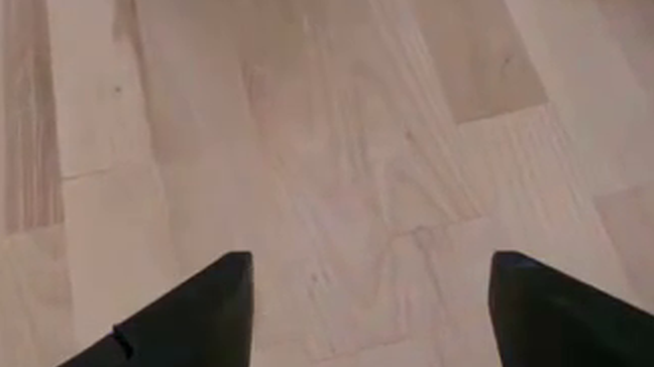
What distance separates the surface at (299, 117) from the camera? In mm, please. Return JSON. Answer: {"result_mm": 311}
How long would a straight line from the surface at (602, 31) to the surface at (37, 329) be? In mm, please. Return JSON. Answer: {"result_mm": 301}
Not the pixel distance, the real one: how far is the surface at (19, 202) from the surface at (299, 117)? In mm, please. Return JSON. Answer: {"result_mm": 135}
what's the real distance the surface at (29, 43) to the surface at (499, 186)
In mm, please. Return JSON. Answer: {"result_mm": 244}
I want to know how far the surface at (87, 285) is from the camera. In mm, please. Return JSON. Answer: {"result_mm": 279}
